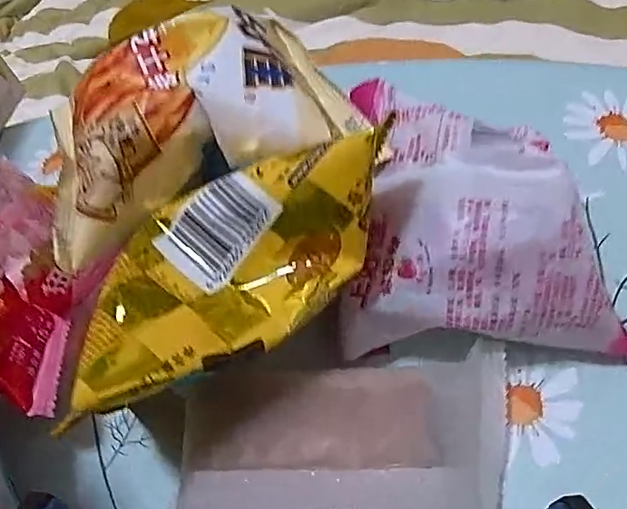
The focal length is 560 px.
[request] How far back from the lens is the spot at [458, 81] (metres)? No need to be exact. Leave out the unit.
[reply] 0.25
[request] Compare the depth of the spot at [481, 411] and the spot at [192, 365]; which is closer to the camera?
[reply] spot at [192, 365]
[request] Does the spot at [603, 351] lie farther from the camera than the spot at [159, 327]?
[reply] yes
